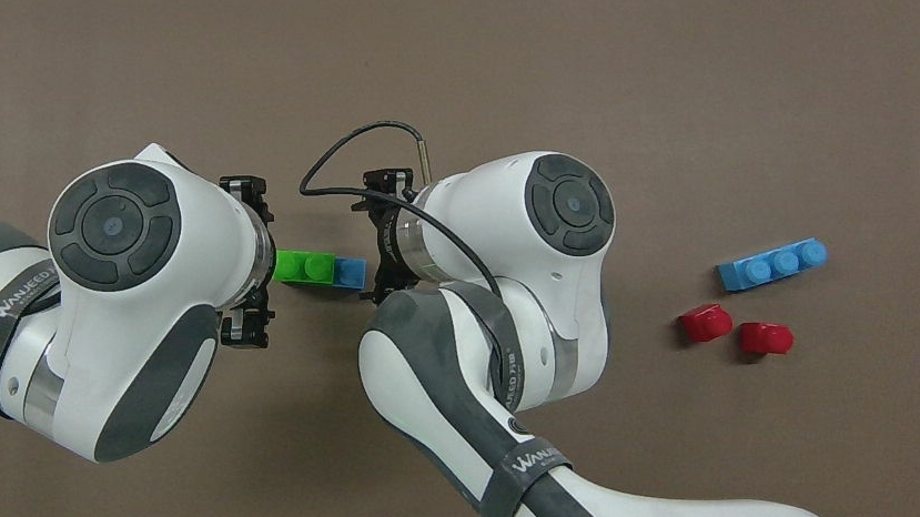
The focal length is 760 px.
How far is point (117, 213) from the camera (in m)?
0.393
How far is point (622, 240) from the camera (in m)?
0.853
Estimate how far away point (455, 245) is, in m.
0.551
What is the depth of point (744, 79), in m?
0.877
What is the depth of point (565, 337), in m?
0.507
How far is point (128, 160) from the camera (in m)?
0.411
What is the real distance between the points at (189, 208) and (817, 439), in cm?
77.3
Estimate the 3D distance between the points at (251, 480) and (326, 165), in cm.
35.8
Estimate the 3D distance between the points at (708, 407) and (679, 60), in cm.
39.4
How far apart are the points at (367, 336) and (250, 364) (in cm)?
36.4
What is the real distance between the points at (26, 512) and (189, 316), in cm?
52.6
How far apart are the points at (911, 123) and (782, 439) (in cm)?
39.4
